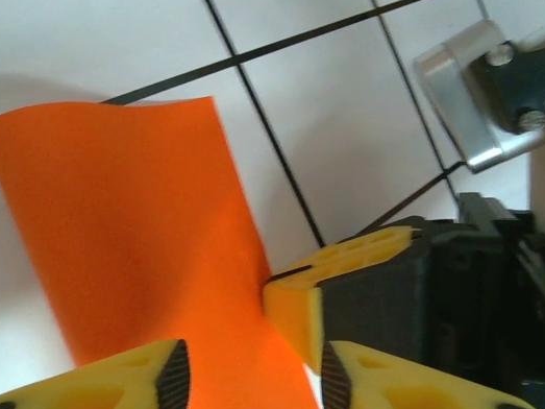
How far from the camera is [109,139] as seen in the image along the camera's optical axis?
0.485 feet

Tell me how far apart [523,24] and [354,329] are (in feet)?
0.948

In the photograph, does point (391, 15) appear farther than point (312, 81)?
Yes

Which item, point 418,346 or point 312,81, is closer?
point 418,346

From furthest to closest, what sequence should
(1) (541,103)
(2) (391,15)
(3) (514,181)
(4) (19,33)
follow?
(3) (514,181) > (2) (391,15) > (4) (19,33) > (1) (541,103)

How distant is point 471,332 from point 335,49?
0.485 feet

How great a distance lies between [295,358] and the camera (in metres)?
0.181

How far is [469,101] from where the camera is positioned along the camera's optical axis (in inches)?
4.78

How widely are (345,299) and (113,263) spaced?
8.2 cm

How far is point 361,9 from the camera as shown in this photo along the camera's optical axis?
0.227 metres

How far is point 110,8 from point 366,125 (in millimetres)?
132

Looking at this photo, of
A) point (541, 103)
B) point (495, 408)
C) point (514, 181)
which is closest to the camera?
point (495, 408)

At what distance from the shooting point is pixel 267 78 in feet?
0.624

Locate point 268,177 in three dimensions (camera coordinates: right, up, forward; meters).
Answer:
(-0.002, 0.012, 0.185)

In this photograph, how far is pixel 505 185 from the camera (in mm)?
276

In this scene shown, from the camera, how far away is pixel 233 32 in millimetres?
184

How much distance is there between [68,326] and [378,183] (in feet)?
0.522

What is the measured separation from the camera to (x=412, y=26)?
246 mm

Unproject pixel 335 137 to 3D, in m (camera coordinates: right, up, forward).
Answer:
(0.031, 0.033, 0.207)

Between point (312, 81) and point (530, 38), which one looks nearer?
point (530, 38)

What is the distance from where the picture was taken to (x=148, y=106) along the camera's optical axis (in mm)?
159

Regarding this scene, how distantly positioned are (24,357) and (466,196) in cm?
18.4

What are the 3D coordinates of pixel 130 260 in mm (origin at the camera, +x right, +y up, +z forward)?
(-52, -20, 147)
